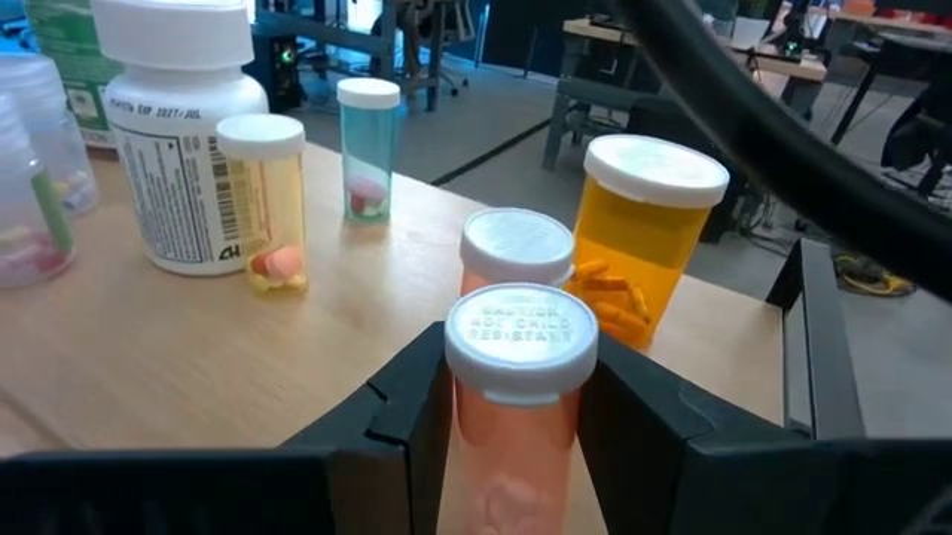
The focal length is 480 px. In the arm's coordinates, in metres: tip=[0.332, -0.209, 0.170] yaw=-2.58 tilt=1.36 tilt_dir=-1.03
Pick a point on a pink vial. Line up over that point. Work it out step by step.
Pink vial: pixel (521, 327)
Going straight down, the gripper lands at: (519, 344)
Offset right in the picture ≈ -0.005 m
Offset up in the picture ≈ -0.018 m, ignoring height (the point only appears above the landing spot because of the viewpoint)
Picture right, in the arm's axes = (cos(yaw), sin(yaw)) = (cos(-2.58), sin(-2.58)) = (-0.846, -0.533)
Picture up, in the arm's axes = (-sin(yaw), cos(yaw)) = (0.533, -0.846)
Move = offset right × picture right + offset up × picture up = -0.005 × (-0.846, -0.533) + (-0.018) × (0.533, -0.846) = (-0.005, 0.018) m
New position = tip + move = (0.332, -0.209) + (-0.005, 0.018) = (0.327, -0.191) m
Length of the move = √((-0.005)² + 0.018²) = 0.019 m
Lined up already (within 0.02 m)? 0.019 < 0.02, so yes
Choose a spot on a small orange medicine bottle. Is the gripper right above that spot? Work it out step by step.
Small orange medicine bottle: pixel (656, 183)
Going straight down, the gripper lands at: (519, 344)
Offset right in the picture ≈ 0.040 m
Offset up in the picture ≈ 0.046 m
Picture right, in the arm's axes = (cos(yaw), sin(yaw)) = (cos(-2.58), sin(-2.58)) = (-0.846, -0.533)
Picture up, in the arm's axes = (-sin(yaw), cos(yaw)) = (0.533, -0.846)
Move = offset right × picture right + offset up × picture up = 0.040 × (-0.846, -0.533) + 0.046 × (0.533, -0.846) = (-0.009, -0.060) m
New position = tip + move = (0.332, -0.209) + (-0.009, -0.060) = (0.323, -0.269) m
Length of the move = √((-0.009)² + (-0.060)²) = 0.061 m
Lined up (within 0.02 m)? 0.061 ≥ 0.02, so no
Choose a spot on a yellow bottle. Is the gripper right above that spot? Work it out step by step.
Yellow bottle: pixel (259, 138)
Going straight down, the gripper lands at: (519, 344)
Offset right in the picture ≈ -0.077 m
Offset up in the picture ≈ 0.057 m
Picture right, in the arm's axes = (cos(yaw), sin(yaw)) = (cos(-2.58), sin(-2.58)) = (-0.846, -0.533)
Picture up, in the arm's axes = (-sin(yaw), cos(yaw)) = (0.533, -0.846)
Move = offset right × picture right + offset up × picture up = -0.077 × (-0.846, -0.533) + 0.057 × (0.533, -0.846) = (0.096, -0.007) m
New position = tip + move = (0.332, -0.209) + (0.096, -0.007) = (0.428, -0.216) m
Length of the move = √(0.096² + (-0.007)²) = 0.096 m
Lined up (within 0.02 m)? 0.096 ≥ 0.02, so no
